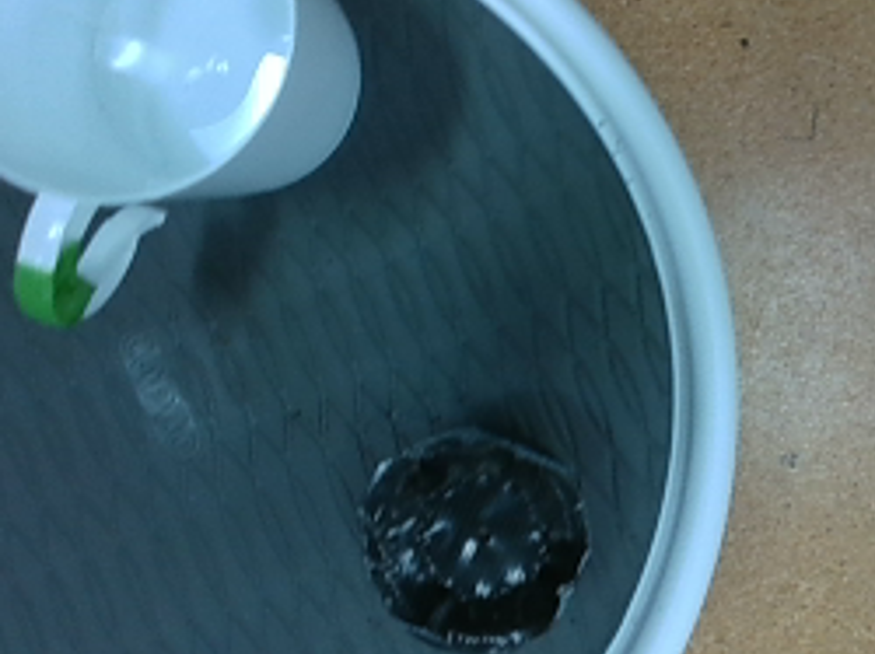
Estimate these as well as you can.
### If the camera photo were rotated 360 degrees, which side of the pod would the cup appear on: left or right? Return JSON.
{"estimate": "left"}

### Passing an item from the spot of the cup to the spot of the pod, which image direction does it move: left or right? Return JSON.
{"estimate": "right"}

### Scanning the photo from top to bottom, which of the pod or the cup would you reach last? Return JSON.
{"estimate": "the pod"}

